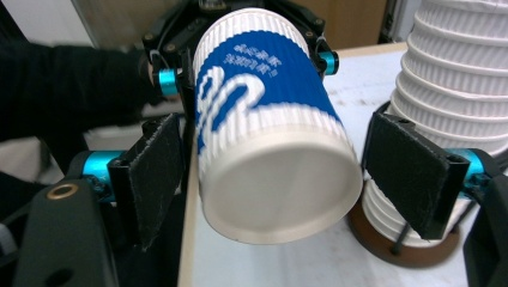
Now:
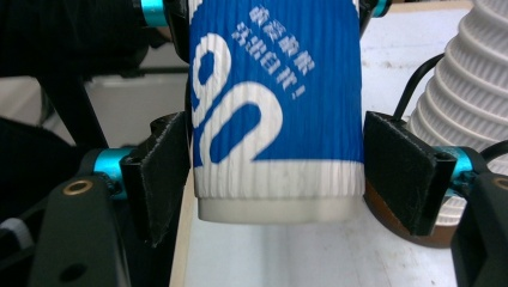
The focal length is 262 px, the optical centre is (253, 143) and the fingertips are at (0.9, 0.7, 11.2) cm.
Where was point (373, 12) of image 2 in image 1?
[325, 72]
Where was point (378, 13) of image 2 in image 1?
[330, 72]
